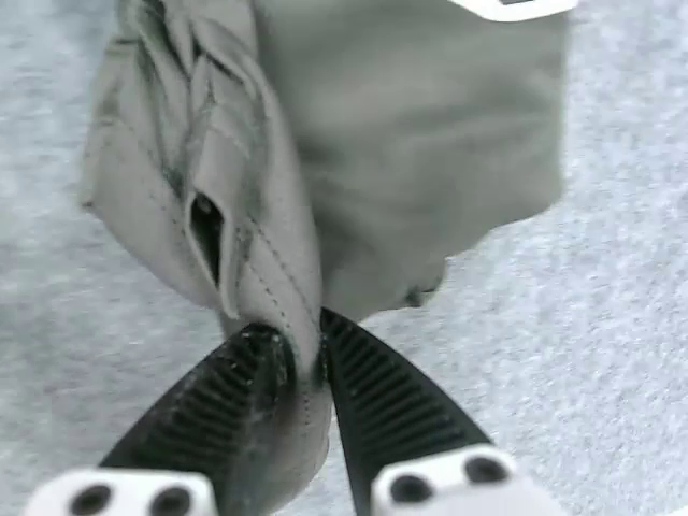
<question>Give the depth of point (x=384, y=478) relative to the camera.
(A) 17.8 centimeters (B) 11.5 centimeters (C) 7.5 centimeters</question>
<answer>(C)</answer>
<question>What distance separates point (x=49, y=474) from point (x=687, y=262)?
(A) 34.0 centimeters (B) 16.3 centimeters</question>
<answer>(A)</answer>
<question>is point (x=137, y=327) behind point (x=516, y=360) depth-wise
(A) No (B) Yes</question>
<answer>(A)</answer>
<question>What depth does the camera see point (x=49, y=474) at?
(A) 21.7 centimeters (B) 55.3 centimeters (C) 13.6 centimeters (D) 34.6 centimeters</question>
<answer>(A)</answer>
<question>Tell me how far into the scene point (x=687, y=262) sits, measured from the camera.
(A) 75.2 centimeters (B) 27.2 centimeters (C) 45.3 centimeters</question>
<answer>(B)</answer>
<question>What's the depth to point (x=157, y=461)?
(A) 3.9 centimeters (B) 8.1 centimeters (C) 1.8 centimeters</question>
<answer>(B)</answer>
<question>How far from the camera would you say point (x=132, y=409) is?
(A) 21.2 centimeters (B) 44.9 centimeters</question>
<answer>(A)</answer>
